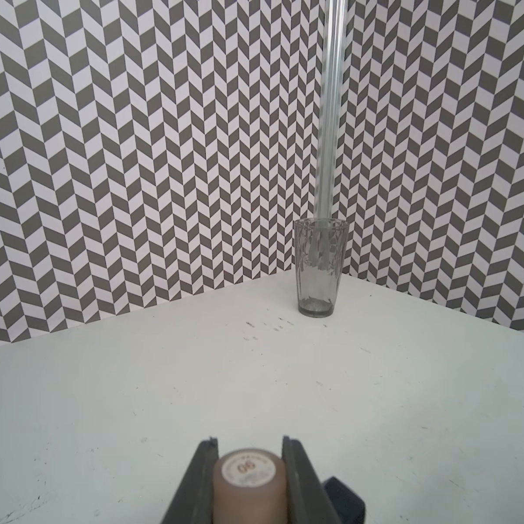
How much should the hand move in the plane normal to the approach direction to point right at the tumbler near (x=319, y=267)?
Right: 120 mm, then down: 93 mm.
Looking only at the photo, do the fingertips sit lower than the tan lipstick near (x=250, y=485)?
No.
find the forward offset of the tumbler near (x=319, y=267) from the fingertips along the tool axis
Approximately 337 mm.
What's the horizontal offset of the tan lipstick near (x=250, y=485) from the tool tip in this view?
Right: 2 mm.
